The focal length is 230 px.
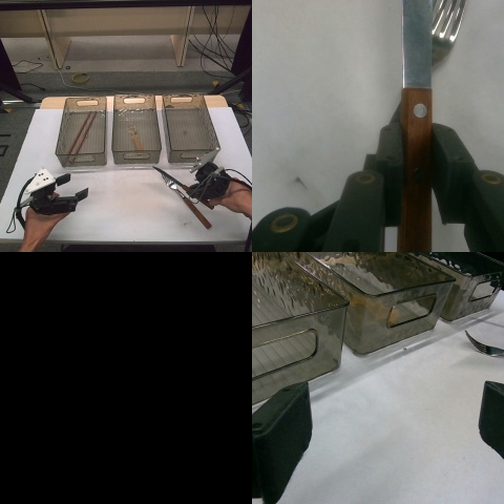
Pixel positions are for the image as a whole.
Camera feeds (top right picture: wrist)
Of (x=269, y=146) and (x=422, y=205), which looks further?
(x=269, y=146)

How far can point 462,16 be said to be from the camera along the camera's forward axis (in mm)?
141

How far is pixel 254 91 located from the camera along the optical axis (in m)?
0.157

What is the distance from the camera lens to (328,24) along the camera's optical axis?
0.505ft

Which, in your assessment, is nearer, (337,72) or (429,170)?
(429,170)

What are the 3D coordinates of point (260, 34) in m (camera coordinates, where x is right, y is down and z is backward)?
(-0.079, -0.062, -0.160)

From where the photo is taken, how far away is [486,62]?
5.38 inches

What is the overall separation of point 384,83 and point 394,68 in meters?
0.011

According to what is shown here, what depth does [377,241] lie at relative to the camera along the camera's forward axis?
0.047 meters

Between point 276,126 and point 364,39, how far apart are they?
0.081 m

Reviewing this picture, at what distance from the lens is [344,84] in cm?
14.9

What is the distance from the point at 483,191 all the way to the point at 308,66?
132 millimetres

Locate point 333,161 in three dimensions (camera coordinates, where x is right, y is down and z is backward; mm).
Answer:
(-28, 22, -146)

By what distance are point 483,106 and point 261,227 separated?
0.127m

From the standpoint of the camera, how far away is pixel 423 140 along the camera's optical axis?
0.089 m

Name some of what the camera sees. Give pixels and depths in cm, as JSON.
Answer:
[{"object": "knife", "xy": [417, 79], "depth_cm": 8.8}]

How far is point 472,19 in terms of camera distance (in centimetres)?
14.0
